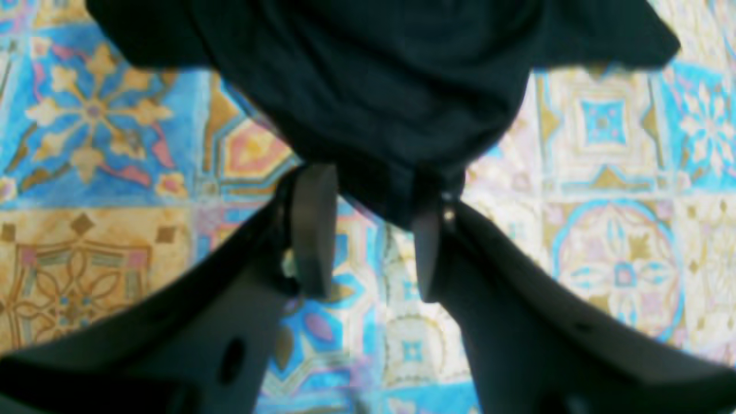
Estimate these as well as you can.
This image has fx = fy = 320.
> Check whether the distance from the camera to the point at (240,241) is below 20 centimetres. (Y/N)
Y
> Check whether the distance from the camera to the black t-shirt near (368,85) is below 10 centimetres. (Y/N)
N
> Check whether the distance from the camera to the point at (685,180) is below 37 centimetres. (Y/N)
Y
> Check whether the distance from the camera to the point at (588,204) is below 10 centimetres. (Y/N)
N
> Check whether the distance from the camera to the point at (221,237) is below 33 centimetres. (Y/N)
Y
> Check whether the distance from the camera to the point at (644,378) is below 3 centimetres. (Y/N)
N
